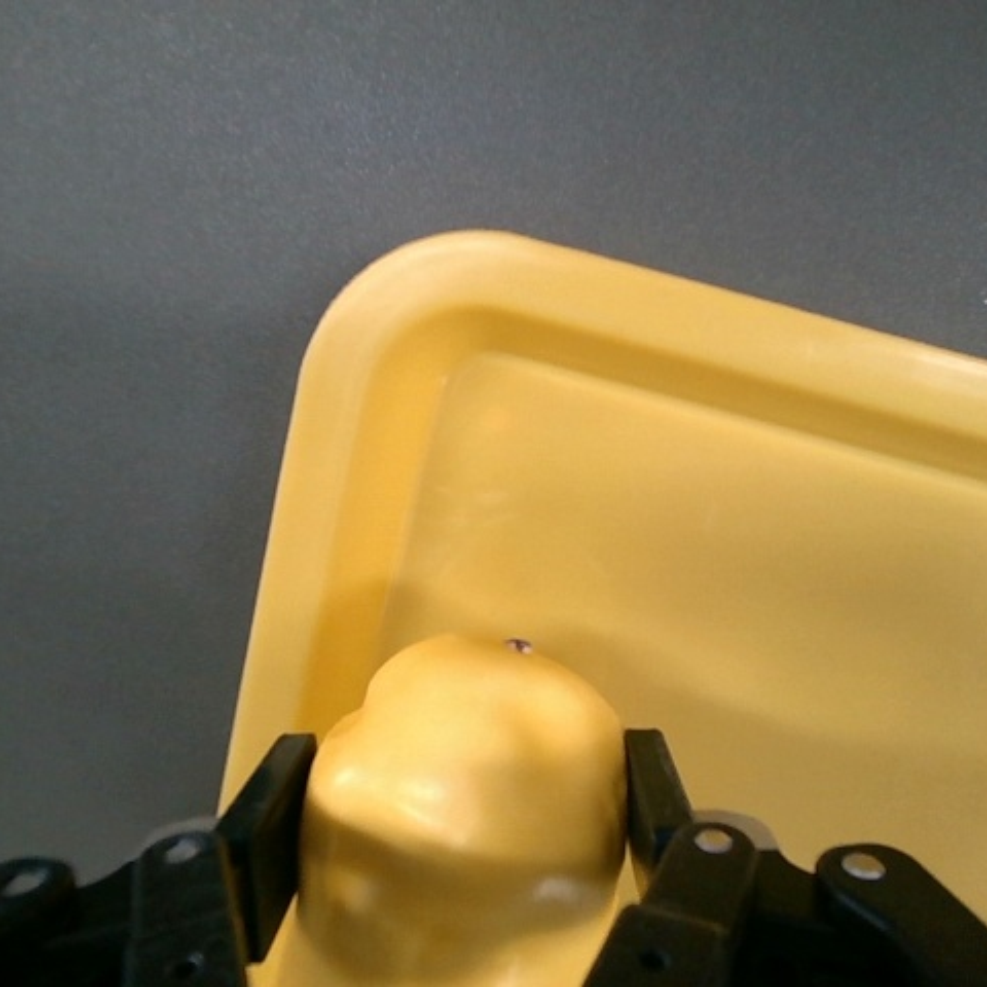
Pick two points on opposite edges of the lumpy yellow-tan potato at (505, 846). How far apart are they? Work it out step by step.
Actual size ≈ 5.5 cm
Opposite edges: (308, 791), (620, 878)
Size in pixels = √((620 − 308)² + (878 − 791)²) = 324 px
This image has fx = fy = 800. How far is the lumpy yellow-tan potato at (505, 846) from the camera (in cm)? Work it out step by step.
Depth = focal length × actual size / size in pixels = 800 × 5.5 / 324 = 13.6 cm
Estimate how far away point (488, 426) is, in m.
0.183
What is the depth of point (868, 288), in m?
0.176
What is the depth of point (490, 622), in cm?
19.3
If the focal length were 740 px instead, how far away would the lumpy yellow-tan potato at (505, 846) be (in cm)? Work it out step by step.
Depth = focal length × actual size / size in pixels = 740 × 5.5 / 324 = 12.6 cm
